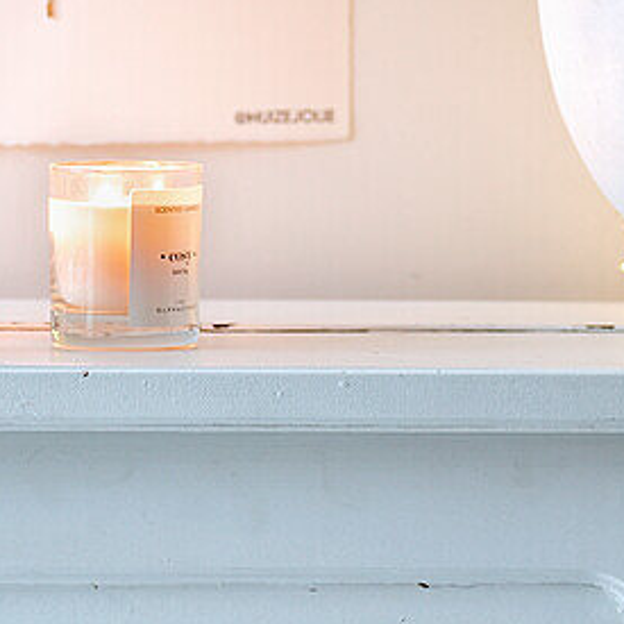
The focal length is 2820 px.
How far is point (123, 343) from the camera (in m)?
1.291
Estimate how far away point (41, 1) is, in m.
1.475
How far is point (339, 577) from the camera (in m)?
1.269
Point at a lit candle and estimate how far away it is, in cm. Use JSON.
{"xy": [123, 253], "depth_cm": 128.3}
